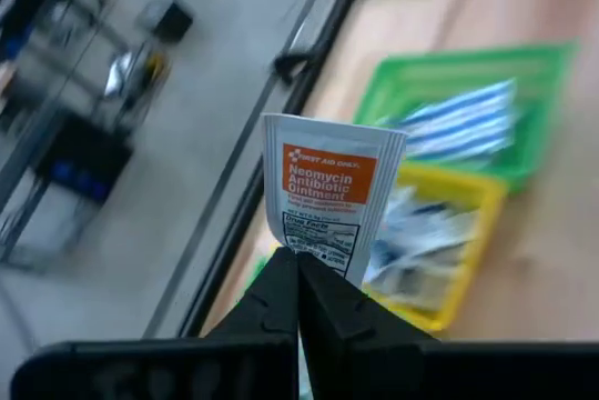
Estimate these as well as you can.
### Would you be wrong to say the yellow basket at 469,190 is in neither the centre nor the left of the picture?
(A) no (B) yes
A

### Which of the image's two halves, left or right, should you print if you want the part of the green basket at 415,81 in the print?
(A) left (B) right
B

